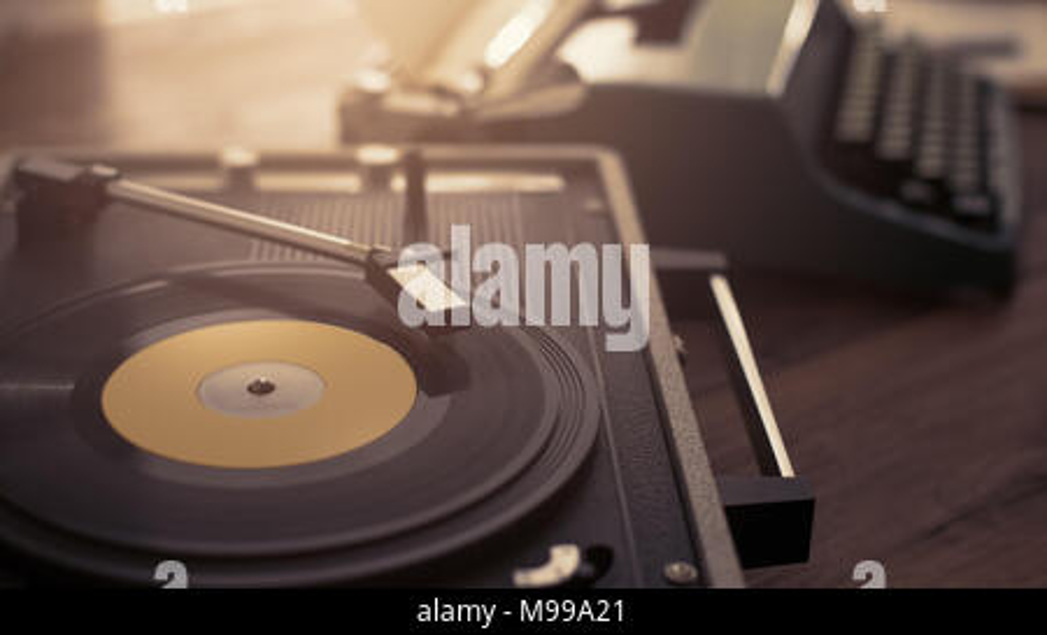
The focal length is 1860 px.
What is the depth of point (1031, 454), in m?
0.66
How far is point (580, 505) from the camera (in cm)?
50.1
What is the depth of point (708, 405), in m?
0.69
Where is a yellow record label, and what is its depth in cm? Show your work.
Pixel: (259, 394)
Opposite edges: (103, 403), (417, 384)
Size in pixels = sqrt((417 - 103)^2 + (403 - 384)^2) = 315 px
True size: about 9.0 cm
Distance from the camera = focal length * true size / size in pixels = 1860 * 9.0 / 315 = 53.1 cm
